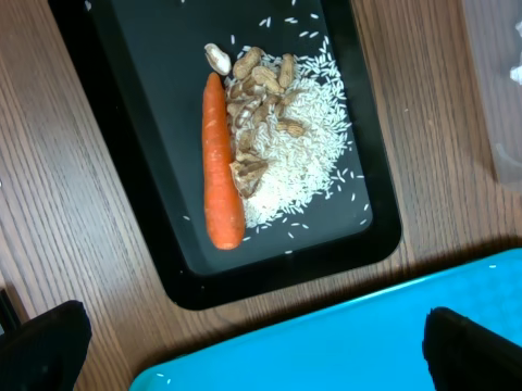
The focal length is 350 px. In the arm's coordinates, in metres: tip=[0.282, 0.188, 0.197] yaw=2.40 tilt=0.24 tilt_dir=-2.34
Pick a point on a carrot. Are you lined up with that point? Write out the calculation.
Carrot: pixel (221, 197)
Where the gripper would land: (256, 190)
Gap right in the picture: about -0.026 m
Gap up in the picture: about -0.005 m
Picture right, in the arm's axes = (cos(yaw), sin(yaw)) = (cos(2.40), sin(2.40)) = (-0.737, 0.675)
Picture up, in the arm's axes = (-sin(yaw), cos(yaw)) = (-0.675, -0.737)
Move = gap right * picture right + gap up * picture up = -0.026 * (-0.737, 0.675) + (-0.005) * (-0.675, -0.737) = (0.023, -0.014) m
Goal = tip + move = (0.282, 0.188) + (0.023, -0.014) = (0.305, 0.174) m
Length of the move = sqrt(0.023^2 + (-0.014)^2) = 0.027 m
Lined up (within 0.02 m)? 0.027 >= 0.02, so no
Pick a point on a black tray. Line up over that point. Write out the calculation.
Black tray: pixel (134, 39)
Where the gripper would land: (256, 190)
Gap right in the picture: about -0.094 m
Gap up in the picture: about 0.112 m
Picture right, in the arm's axes = (cos(yaw), sin(yaw)) = (cos(2.40), sin(2.40)) = (-0.737, 0.675)
Picture up, in the arm's axes = (-sin(yaw), cos(yaw)) = (-0.675, -0.737)
Move = gap right * picture right + gap up * picture up = -0.094 * (-0.737, 0.675) + 0.112 * (-0.675, -0.737) = (-0.006, -0.146) m
Goal = tip + move = (0.282, 0.188) + (-0.006, -0.146) = (0.276, 0.042) m
Length of the move = sqrt((-0.006)^2 + (-0.146)^2) = 0.146 m
Lined up already (within 0.02 m)? 0.146 >= 0.02, so no
